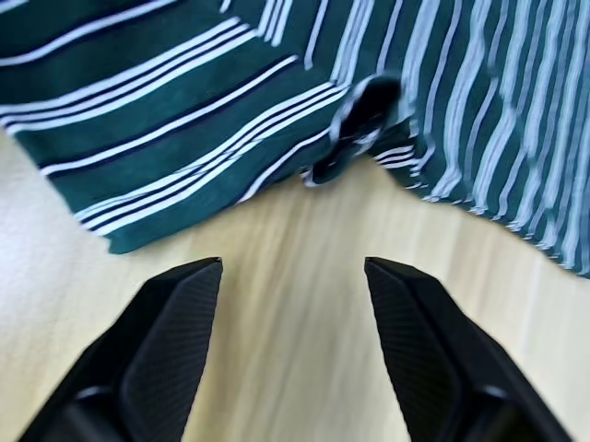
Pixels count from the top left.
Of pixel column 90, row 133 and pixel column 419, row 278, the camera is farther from pixel column 90, row 133.
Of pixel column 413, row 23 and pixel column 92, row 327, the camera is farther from pixel column 413, row 23.
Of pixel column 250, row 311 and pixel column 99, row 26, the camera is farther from pixel column 250, row 311.
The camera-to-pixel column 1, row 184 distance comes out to 93mm.
